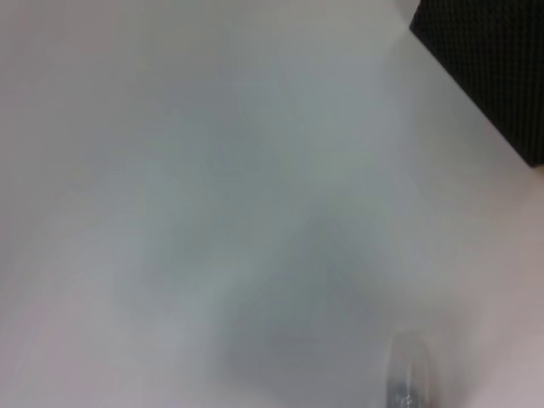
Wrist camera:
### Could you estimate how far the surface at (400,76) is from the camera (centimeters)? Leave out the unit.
20

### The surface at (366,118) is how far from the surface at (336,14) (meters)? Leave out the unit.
0.04

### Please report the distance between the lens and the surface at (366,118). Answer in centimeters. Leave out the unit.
20

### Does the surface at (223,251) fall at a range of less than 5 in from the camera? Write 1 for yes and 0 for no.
0

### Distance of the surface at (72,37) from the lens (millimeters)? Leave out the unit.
210

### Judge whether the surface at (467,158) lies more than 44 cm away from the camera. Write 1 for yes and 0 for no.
0

